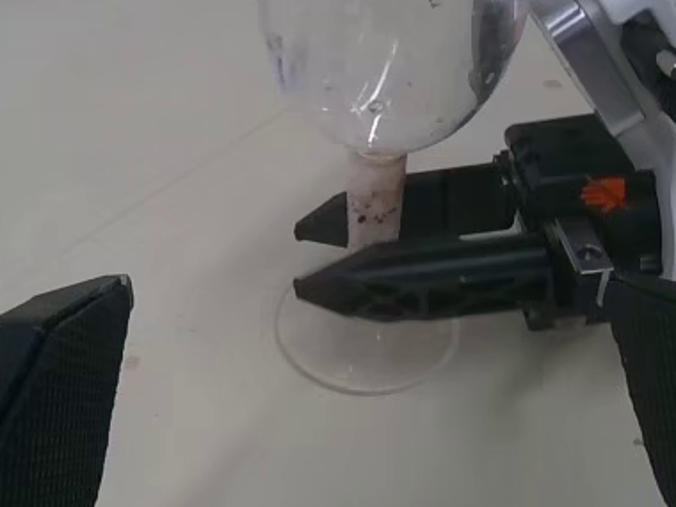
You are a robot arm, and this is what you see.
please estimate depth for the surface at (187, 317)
10.6 inches
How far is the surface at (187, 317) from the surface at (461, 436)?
4.4 inches
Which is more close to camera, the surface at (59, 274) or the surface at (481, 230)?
the surface at (481, 230)
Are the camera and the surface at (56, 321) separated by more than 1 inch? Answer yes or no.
yes
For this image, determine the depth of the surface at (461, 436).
8.9 inches
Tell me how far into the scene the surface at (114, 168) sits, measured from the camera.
13.6 inches
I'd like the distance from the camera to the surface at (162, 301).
10.8 inches
